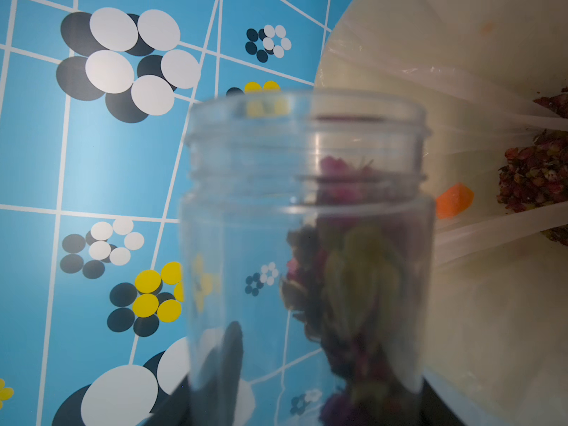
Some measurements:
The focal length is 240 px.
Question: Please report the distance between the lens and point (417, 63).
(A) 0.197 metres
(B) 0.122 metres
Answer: (A) 0.197 metres

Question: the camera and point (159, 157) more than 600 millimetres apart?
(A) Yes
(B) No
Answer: (B) No

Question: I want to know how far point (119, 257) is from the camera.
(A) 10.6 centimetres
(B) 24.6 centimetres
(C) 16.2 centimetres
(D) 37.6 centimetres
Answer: (D) 37.6 centimetres

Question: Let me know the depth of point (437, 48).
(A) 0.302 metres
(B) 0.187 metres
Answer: (B) 0.187 metres

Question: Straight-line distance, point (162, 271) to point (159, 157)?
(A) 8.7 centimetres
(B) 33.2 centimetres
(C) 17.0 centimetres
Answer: (C) 17.0 centimetres

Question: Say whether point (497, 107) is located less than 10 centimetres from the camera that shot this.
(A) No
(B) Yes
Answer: (A) No

